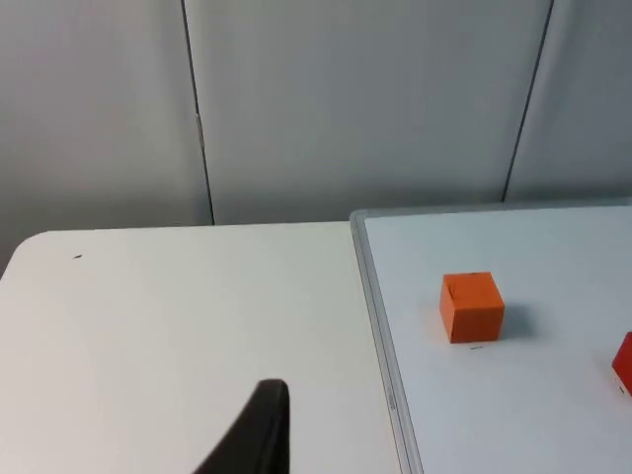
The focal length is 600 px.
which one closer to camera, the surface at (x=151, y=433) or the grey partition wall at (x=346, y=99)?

The surface at (x=151, y=433).

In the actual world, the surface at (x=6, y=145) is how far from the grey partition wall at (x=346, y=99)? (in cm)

I get 42.8 cm.

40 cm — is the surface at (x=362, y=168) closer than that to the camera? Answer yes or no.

No

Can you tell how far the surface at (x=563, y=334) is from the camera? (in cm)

About 62.9 cm.

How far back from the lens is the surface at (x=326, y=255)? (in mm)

Estimated at 742 mm.

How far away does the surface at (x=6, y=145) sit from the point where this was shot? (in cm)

About 76.4 cm.

